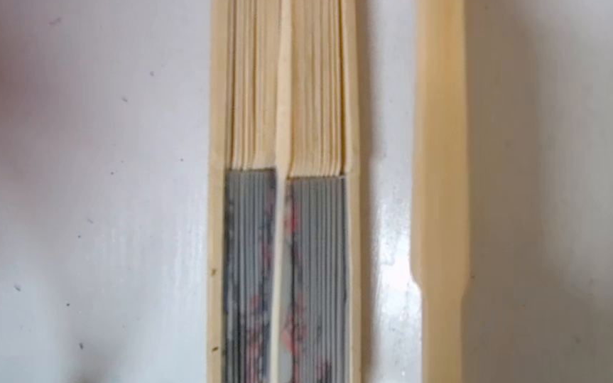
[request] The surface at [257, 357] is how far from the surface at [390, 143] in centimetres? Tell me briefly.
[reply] Roughly 6.2 centimeters in a straight line.
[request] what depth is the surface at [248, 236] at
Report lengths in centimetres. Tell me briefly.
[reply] Looks like 12.4 centimeters.
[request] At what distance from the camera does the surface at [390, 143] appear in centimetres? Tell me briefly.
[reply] Around 11.3 centimeters.
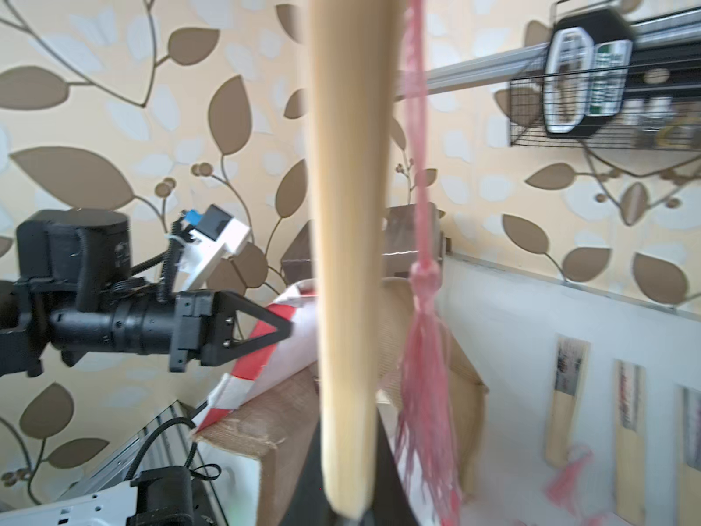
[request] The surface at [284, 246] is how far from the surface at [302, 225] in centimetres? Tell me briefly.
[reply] Roughly 7.2 centimeters in a straight line.
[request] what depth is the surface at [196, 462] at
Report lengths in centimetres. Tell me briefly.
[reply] Looks like 55.6 centimeters.
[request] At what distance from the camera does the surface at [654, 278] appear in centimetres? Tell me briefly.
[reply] Around 53.8 centimeters.
